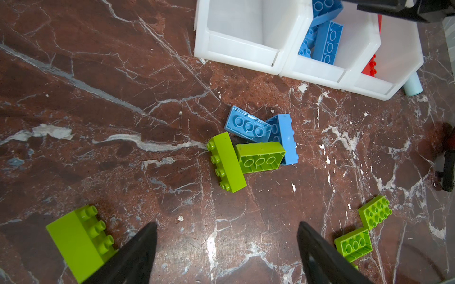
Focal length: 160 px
Q: With the blue lego at x=330, y=30 as the reference, is the blue studded plastic brick at x=244, y=124 to its left or right in the image?
A: left
Q: With respect to the picture, does the blue lego at x=330, y=30 head down or up to reach the blue studded plastic brick at x=244, y=124?
A: down
Q: quick one: does the lime green lego at x=223, y=158 move right or left to get to the blue lego at x=330, y=30?
A: right
Q: To place the blue lego at x=330, y=30 at the lime green lego at x=223, y=158, would a person move it down or up in the picture?
A: down
